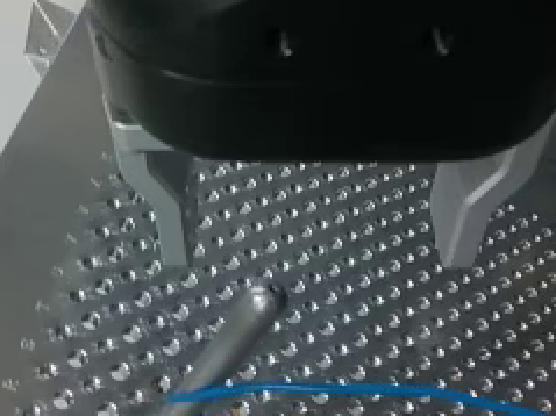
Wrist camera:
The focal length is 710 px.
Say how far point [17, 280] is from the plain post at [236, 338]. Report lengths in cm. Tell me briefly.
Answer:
The direct distance between point [17, 280] and the plain post at [236, 338] works out to 17 cm.
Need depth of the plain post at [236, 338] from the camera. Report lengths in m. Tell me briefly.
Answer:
The distance from the camera to the plain post at [236, 338] is 0.20 m.
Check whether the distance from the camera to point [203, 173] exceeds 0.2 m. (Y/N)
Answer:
Y
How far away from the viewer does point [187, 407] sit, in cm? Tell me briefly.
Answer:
Relative to the camera, point [187, 407] sits at a depth of 24 cm.
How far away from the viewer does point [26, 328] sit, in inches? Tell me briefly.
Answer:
Point [26, 328] has a depth from the camera of 13 in.
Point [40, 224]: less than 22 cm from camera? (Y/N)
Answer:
N
